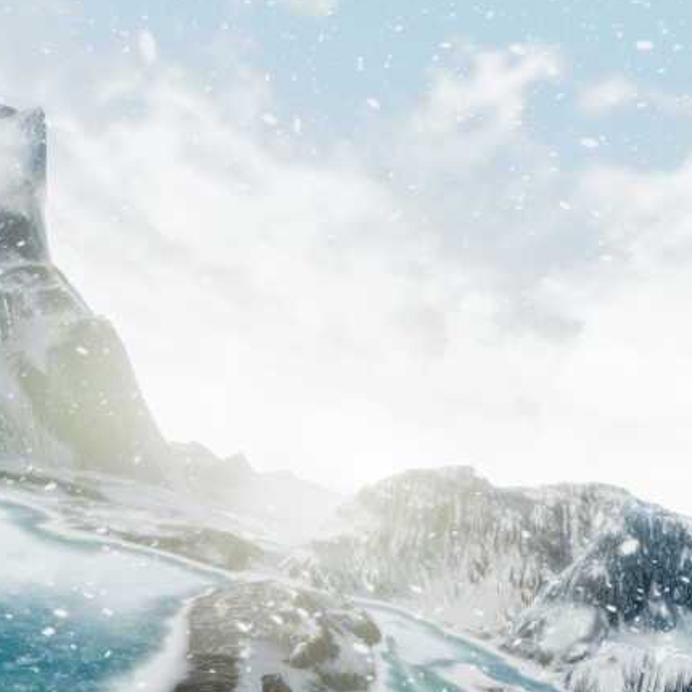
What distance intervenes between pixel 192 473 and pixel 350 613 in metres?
36.6

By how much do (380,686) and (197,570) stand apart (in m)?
6.91

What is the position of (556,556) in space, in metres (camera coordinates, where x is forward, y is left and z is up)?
(19.18, -7.63, -7.87)

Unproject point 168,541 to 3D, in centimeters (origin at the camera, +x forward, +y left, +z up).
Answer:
(1470, 548, -605)

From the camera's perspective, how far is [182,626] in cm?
846

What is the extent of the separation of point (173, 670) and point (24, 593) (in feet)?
13.2

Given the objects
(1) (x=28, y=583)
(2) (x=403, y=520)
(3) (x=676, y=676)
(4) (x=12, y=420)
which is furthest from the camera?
(4) (x=12, y=420)

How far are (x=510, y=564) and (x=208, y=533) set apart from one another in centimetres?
1069

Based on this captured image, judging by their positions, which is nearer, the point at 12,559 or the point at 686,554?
the point at 12,559

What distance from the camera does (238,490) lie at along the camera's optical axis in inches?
1687

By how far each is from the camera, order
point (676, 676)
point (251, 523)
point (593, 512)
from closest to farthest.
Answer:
point (676, 676)
point (593, 512)
point (251, 523)

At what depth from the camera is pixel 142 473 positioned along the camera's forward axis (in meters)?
31.7

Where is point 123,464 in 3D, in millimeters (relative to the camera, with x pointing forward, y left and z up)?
(30959, 14345, -7688)

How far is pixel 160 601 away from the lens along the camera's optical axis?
10103 mm

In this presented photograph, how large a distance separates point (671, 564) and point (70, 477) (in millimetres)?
23192

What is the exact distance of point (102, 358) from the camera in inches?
1338

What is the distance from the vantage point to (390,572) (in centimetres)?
1695

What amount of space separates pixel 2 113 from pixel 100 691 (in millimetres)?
68156

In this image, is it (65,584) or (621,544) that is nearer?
(65,584)

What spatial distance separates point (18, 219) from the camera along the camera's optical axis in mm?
43562

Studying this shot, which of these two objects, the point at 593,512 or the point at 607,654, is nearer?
the point at 607,654

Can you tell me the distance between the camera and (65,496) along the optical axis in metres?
18.2

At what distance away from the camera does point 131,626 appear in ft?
27.4
